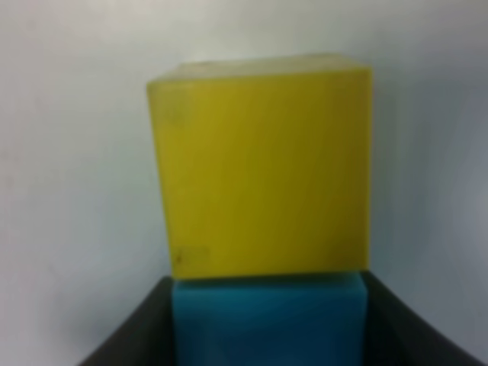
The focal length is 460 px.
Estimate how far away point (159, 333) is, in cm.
9.8
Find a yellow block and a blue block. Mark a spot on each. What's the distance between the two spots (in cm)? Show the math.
Yellow block: pixel (263, 163), depth ~ 8.7 cm
Blue block: pixel (267, 321), depth ~ 9.9 cm
Difference in the image plane ~ 3.3 cm
Depth difference = 9.9 - 8.7 = 1.2 cm
Total distance = sqrt(difference in the image plane**2 + depth difference**2) = sqrt(3.3**2 + 1.2**2) = 3.5 cm
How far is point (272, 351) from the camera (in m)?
0.101
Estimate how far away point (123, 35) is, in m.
0.118
